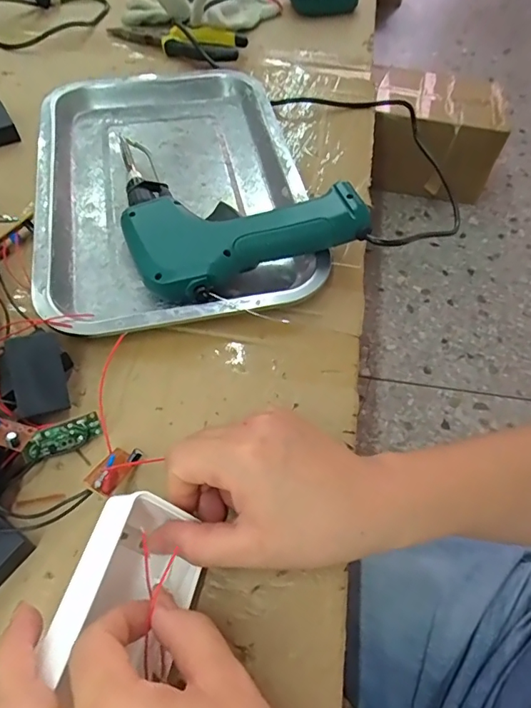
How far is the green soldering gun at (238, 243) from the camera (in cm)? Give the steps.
Edge pixels: (125, 188), (367, 236)
Real size parallel to the image plane ≈ 19.4 cm
Size in pixels = √((367 - 125)² + (236 - 188)²) = 247 px
Focal length ≈ 480 px
Depth = focal length × real size / size in pixels = 480 × 19.4 / 247 = 37.7 cm
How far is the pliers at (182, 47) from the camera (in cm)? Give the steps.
Edge pixels: (109, 34), (248, 39)
Real size parallel to the image plane ≈ 15.3 cm
Size in pixels = √((248 - 109)² + (39 - 34)²) = 139 px
Depth = focal length × real size / size in pixels = 480 × 15.3 / 139 = 52.8 cm
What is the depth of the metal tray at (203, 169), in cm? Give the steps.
Edge pixels: (32, 256), (331, 256)
Real size parallel to the image plane ≈ 25.3 cm
Size in pixels = 331 - 32 = 299 px
Depth = focal length × real size / size in pixels = 480 × 25.3 / 299 = 40.6 cm
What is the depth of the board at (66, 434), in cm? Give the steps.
Edge pixels: (22, 452), (100, 425)
Real size parallel to the image plane ≈ 4.9 cm
Size in pixels = √((100 - 22)² + (452 - 425)²) = 83 px
Depth = focal length × real size / size in pixels = 480 × 4.9 / 83 = 28.3 cm
